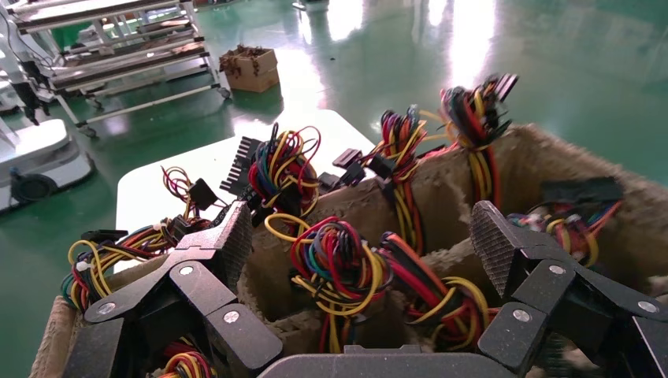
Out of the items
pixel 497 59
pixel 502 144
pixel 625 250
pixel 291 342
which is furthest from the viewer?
pixel 497 59

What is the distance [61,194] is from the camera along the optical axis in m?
1.956

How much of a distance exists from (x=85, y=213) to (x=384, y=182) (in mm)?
2058

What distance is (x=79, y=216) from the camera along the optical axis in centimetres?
178.0

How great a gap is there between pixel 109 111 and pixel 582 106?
3.395m

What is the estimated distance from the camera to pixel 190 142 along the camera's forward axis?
2.247 m

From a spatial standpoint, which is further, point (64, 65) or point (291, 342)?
point (64, 65)

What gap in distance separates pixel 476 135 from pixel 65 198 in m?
2.321

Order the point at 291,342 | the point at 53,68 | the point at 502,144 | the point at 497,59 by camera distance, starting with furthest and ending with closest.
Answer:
the point at 497,59, the point at 53,68, the point at 502,144, the point at 291,342

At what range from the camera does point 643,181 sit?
0.256 meters

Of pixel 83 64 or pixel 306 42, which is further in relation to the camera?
pixel 306 42

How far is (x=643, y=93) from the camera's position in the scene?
2.115 m

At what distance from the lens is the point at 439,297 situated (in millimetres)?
220

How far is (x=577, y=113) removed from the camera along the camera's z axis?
201.2 centimetres

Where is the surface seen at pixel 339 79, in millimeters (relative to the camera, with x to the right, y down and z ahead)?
(32, -905, 2751)

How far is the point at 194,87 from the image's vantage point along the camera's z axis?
2969 mm

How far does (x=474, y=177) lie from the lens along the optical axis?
12.57 inches

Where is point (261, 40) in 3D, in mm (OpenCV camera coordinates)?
(-817, -1681, 3777)

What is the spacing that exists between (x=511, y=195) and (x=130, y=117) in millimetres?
2953

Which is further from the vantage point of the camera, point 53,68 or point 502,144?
point 53,68

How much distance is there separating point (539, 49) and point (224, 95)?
258.5 centimetres

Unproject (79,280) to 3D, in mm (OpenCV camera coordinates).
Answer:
(-157, 54, 209)

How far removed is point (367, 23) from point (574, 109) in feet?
8.210
